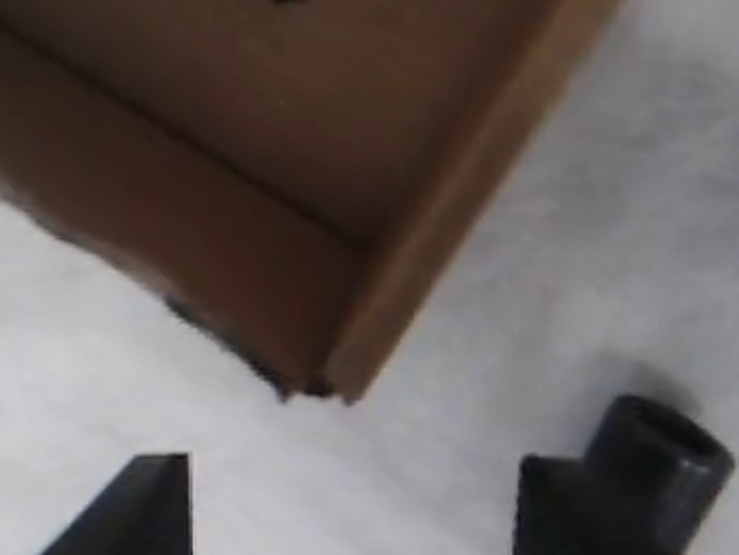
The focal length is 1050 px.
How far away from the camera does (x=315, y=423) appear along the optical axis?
162mm

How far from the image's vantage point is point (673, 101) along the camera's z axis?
0.145 metres

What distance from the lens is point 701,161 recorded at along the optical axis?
0.146 metres

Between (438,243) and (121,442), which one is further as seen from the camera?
(121,442)

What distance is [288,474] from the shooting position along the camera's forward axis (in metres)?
0.164

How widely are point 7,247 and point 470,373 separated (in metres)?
0.074

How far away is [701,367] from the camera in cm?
15.2

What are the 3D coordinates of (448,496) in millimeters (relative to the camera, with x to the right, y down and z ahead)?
(12, 33, 161)

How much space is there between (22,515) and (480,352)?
0.079 meters

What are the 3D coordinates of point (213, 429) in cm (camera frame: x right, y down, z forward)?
(-2.4, 2.4, 16.5)

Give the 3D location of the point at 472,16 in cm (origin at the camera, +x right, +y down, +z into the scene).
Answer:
(1.4, -3.6, 14.5)

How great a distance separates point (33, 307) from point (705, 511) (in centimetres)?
10.3

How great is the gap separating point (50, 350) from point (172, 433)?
2.3cm

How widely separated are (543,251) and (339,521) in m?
0.053

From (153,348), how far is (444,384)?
45 millimetres

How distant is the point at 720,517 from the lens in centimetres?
15.5

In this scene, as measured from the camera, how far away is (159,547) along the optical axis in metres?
0.101

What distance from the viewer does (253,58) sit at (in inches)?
5.91

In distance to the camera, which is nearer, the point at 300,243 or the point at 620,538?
the point at 620,538

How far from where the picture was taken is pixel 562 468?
0.371ft
